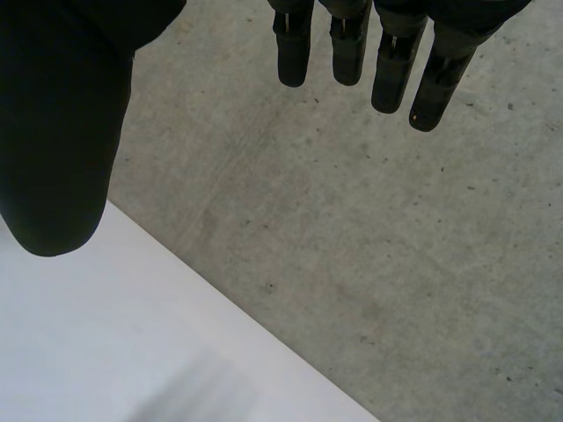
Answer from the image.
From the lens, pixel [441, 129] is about 61.9 cm away.
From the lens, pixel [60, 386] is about 32.9 cm away.
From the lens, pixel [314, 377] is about 64.2 cm away.
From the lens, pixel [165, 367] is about 43.2 cm away.
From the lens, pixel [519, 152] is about 59.0 cm away.
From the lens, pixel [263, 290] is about 70.1 cm away.
